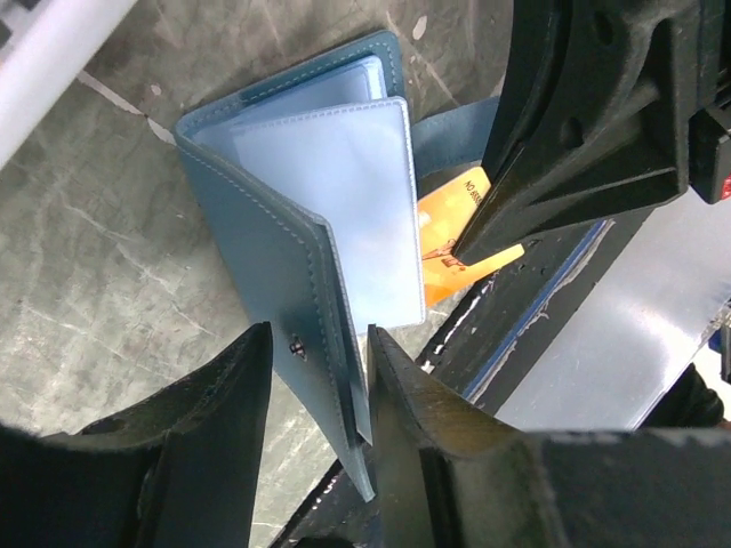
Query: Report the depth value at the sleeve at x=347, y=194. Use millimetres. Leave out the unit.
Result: 158
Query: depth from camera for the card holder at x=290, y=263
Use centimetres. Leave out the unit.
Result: 11.3
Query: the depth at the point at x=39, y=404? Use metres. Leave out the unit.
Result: 0.157
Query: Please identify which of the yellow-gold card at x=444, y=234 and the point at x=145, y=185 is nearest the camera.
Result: point at x=145, y=185
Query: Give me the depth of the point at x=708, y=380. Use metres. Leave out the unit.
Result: 1.000
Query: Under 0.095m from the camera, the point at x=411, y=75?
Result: No.
